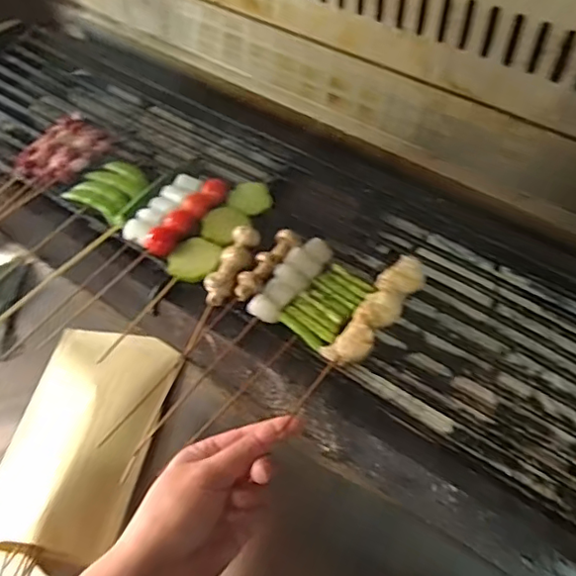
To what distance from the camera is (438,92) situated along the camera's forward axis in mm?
533

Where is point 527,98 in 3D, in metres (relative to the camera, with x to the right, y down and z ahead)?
(0.201, -0.160, 0.471)

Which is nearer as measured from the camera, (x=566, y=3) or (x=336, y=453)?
(x=566, y=3)

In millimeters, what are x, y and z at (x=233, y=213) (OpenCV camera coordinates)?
(-53, -72, 552)

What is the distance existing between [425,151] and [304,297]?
21.5 centimetres

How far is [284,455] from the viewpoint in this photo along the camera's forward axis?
63.8cm

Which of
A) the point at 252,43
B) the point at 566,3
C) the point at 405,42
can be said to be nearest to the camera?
the point at 566,3

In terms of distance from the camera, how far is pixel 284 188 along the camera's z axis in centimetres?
60.5

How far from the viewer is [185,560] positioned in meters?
0.36

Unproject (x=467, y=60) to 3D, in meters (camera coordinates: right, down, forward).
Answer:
(0.154, -0.195, 0.481)

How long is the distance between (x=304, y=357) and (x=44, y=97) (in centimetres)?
50.7

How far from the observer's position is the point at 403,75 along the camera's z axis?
0.53 m

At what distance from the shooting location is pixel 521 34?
0.44 meters

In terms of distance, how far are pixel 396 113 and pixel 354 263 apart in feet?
0.53

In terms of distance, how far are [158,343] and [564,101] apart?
1.539 ft

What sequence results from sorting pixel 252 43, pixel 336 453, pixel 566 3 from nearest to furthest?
pixel 566 3, pixel 336 453, pixel 252 43

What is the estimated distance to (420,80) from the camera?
52.0 cm

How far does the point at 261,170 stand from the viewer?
0.65 m

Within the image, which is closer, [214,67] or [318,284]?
[318,284]

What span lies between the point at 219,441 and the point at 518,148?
371mm

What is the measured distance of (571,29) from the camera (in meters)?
0.42

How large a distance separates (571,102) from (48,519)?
0.57 metres
